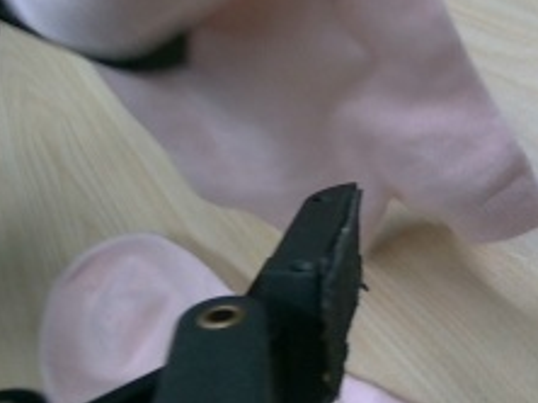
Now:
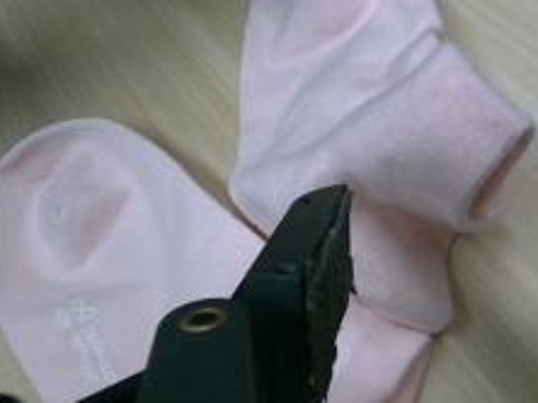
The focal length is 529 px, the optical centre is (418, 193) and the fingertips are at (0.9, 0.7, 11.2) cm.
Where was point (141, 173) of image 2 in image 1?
[178, 279]
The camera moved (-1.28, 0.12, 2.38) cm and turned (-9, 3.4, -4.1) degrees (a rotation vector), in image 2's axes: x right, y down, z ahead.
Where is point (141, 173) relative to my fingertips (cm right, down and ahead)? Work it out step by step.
Match in image 1: (178, 279)
Lens distortion: small
Without the rotation = (178, 279) rotated by (9, -3.4, 4.1) degrees = (139, 178)
Parallax in y = 178 - 173 = 5 px, too small to triangulate
Estimated depth ≈ 18.5 cm
Right of the camera = (x - centre x) · depth / focal length = (141 - 418) · 18.5 / 529 = -9.7 cm
Down from the camera = (y - centre y) · depth / focal length = (173 - 193) · 18.5 / 529 = -0.7 cm
From the fingertips = (right, down, depth) - fingertips = (-9.7, -0.7, 18.5) - (0.9, 0.7, 11.2) = (-10.6, -1.4, 7.3) cm
Would closing now pinch that exact spot? no
